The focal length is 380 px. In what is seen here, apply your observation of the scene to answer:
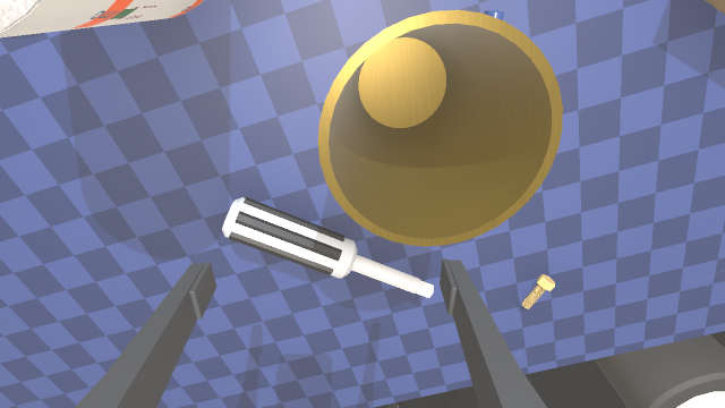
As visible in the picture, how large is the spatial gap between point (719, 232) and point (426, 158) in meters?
0.211

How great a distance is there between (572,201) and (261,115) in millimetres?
183

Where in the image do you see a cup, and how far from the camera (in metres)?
(440, 128), 0.180 metres

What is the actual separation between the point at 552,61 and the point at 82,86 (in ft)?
0.751

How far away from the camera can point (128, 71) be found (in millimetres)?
183

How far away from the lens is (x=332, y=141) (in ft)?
0.378

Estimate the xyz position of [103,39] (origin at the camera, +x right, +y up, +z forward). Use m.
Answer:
(-0.119, 0.076, 0.176)

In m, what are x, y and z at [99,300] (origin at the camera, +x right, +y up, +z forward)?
(-0.171, -0.063, 0.249)

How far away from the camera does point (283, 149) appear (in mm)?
204

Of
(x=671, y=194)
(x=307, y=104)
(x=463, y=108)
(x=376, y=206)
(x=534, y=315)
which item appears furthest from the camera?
(x=534, y=315)

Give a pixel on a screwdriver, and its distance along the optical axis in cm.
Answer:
(308, 245), 20.6 cm

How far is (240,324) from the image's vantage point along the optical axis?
0.263 meters

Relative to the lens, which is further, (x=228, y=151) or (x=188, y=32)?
(x=228, y=151)

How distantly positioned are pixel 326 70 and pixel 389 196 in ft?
0.266

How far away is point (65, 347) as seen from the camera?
10.54 inches

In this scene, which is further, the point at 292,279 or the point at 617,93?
the point at 292,279

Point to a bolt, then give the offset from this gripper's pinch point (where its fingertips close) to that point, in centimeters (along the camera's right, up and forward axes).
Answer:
(538,290), offset (12.5, -3.4, 12.7)

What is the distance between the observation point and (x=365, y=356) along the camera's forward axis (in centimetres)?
28.2

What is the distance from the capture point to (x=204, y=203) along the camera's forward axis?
21.8 cm

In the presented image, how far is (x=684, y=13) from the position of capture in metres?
0.179
